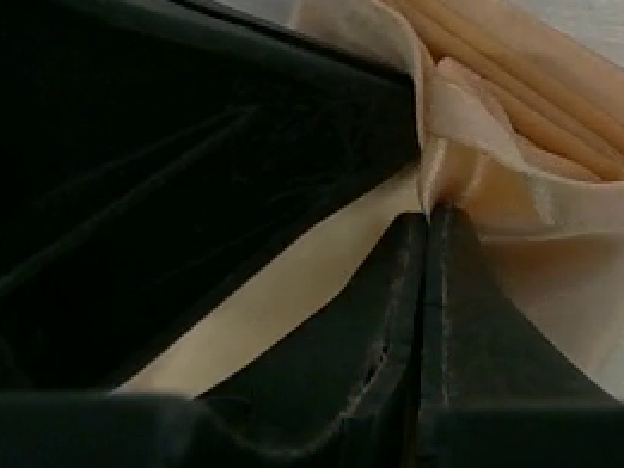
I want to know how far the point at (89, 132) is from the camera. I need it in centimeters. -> 13.3 cm
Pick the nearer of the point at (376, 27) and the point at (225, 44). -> the point at (225, 44)
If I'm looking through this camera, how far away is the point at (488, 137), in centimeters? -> 15.0 cm
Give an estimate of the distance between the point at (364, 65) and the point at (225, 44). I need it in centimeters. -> 2.9 cm
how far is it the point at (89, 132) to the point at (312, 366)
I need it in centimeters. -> 5.9 cm
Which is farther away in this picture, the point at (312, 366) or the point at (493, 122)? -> the point at (493, 122)
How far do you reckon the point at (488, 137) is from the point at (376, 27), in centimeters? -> 3.3 cm
